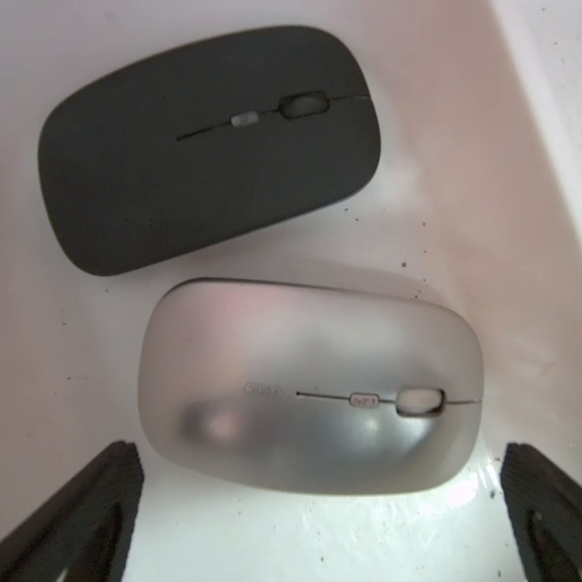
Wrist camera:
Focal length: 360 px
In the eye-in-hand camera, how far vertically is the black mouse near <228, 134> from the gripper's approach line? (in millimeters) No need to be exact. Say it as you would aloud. Up: seventy millimetres.
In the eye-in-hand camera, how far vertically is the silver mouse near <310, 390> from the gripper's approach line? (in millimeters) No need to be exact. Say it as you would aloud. Up: nine millimetres.
